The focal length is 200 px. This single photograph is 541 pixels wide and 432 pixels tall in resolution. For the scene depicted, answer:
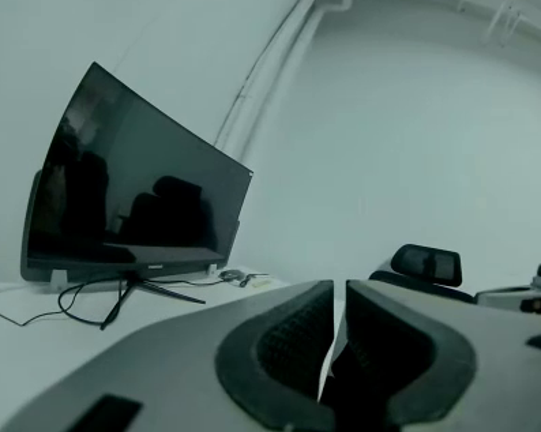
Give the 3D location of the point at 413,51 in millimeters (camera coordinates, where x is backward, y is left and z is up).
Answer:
(-967, -1003, 1234)

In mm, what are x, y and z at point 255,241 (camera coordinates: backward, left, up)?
(-1247, 88, -150)

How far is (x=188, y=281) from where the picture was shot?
0.80 metres

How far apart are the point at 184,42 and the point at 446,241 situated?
1501mm

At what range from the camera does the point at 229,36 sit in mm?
719

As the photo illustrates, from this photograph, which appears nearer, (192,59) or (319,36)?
(192,59)

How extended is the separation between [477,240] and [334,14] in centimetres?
217.9

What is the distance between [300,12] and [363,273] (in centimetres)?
162.4

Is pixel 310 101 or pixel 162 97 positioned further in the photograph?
pixel 310 101

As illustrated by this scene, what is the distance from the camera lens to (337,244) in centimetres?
107.5

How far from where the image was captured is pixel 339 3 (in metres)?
1.03

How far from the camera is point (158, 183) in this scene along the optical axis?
50.1 cm

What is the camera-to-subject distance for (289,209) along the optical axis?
1188 mm

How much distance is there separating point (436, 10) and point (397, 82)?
1.21m

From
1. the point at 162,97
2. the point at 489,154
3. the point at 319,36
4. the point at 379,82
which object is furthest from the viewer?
the point at 319,36

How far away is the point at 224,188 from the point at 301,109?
34.13 inches

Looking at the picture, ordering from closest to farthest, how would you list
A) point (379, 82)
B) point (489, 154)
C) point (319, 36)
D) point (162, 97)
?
point (162, 97) → point (489, 154) → point (379, 82) → point (319, 36)

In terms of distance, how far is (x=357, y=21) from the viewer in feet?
3.83

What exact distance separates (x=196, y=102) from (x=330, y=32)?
1395mm

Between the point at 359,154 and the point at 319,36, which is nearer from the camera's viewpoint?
the point at 359,154

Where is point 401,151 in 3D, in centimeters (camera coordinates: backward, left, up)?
(-97.3, -73.8, 35.6)

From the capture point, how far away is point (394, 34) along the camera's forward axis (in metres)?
1.03

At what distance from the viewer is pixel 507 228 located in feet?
2.29
